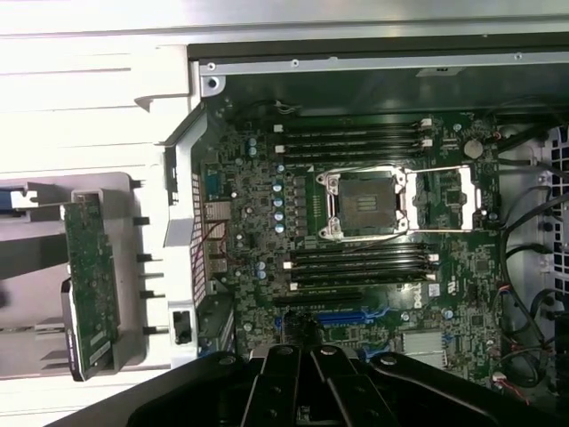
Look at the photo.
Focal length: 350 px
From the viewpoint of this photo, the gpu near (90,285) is 12.3 in away.
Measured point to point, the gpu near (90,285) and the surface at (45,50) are 10.1 in apart.
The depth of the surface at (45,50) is 14.4 in.
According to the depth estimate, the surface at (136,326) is 14.7 in from the camera.
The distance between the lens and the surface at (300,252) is 14.0 in.
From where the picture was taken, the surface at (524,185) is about 14.8 in away.
